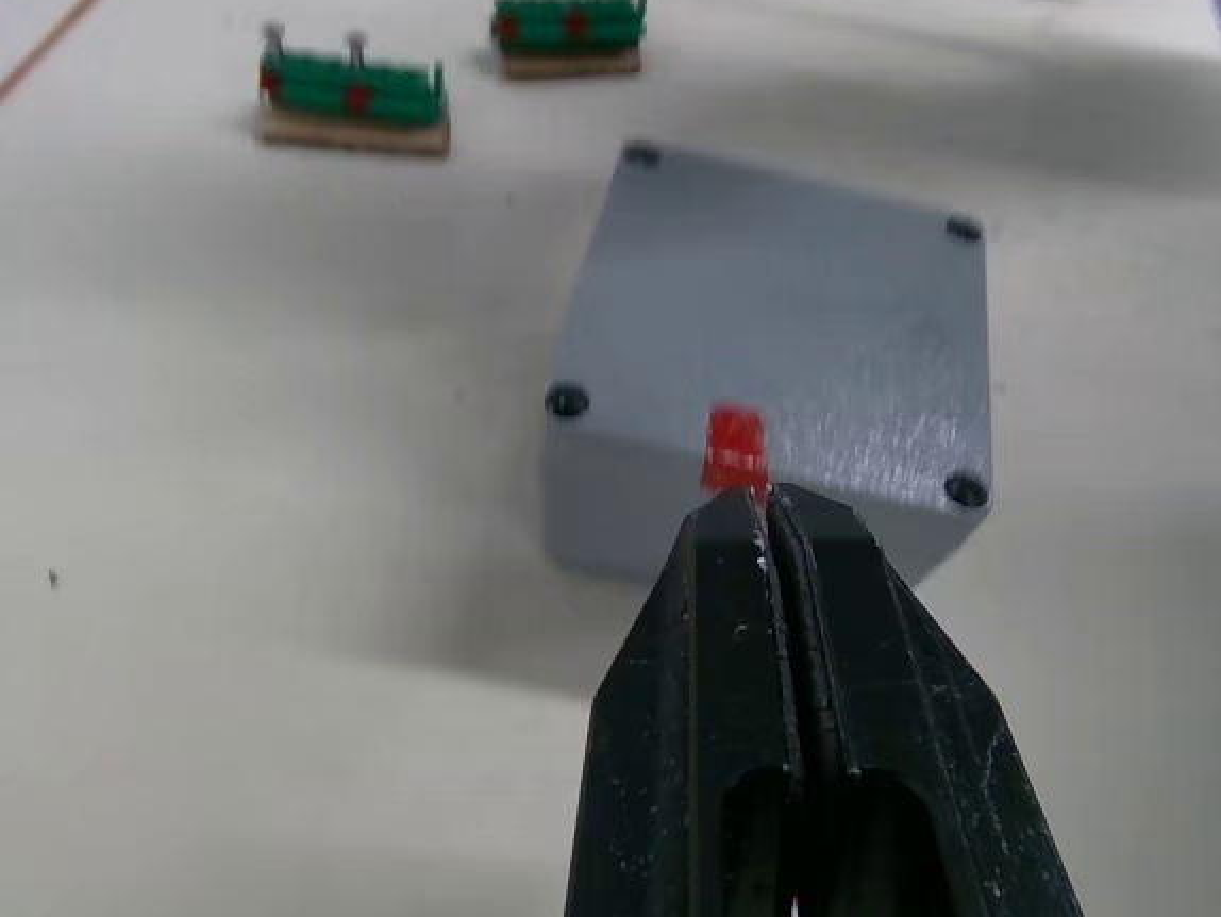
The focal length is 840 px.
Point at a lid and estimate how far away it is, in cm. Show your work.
Location: (798, 339)
Edges: (577, 287), (987, 384)
Apparent size = sqrt((987 - 577)**2 + (384 - 287)**2) = 421 px
Actual size ~ 7.4 cm
Distance from the camera = focal length * actual size / apparent size = 840 * 7.4 / 421 = 14.8 cm
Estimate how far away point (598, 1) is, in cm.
25.6
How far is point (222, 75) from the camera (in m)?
0.238
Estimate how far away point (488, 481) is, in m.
0.182
